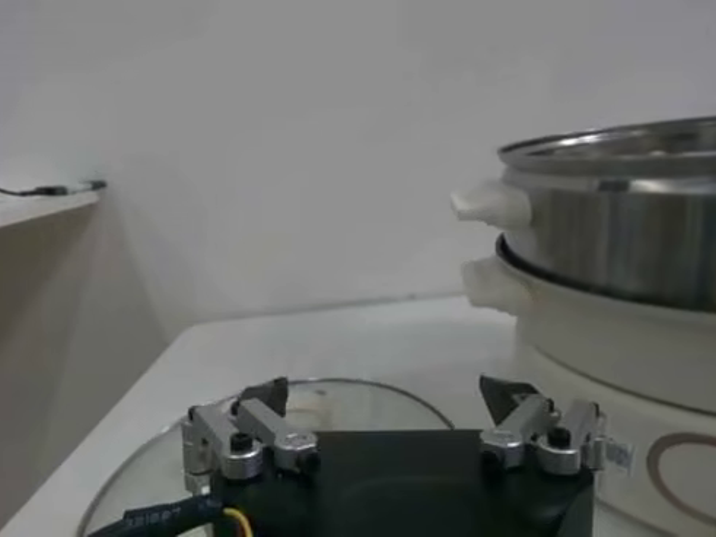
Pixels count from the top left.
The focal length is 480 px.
The spot at pixel column 375, row 384 and the spot at pixel column 44, row 153: distance, in cm? Reply in plain English. In the real scene, the spot at pixel column 375, row 384 and the spot at pixel column 44, row 153 are separated by 54.8cm, point to point.
Looking from the camera, how much further away is the spot at pixel column 562, row 238 than the spot at pixel column 680, row 178, in cm? Reply in plain English. From the camera, the spot at pixel column 562, row 238 is more distant than the spot at pixel column 680, row 178 by 6.0cm.
Range to the spot at pixel column 190, row 156, in cm? Reply in plain English. The range from the camera to the spot at pixel column 190, row 156 is 64.7cm.
I want to know how far the spot at pixel column 680, row 178 is from the spot at pixel column 190, row 156. Give it in cm. Reply in plain English. In the real scene, the spot at pixel column 680, row 178 and the spot at pixel column 190, row 156 are separated by 58.2cm, point to point.
Quick sanity check: the spot at pixel column 44, row 153 more than 100cm out from the camera? no
Need depth of the spot at pixel column 556, row 209 from the camera. Give it in cm. Reply in plain English. Looking through the camera, the spot at pixel column 556, row 209 is about 27.0cm away.
What's the camera depth reading for the spot at pixel column 324, row 369, in cm? Reply in plain English. Looking through the camera, the spot at pixel column 324, row 369 is about 52.6cm away.
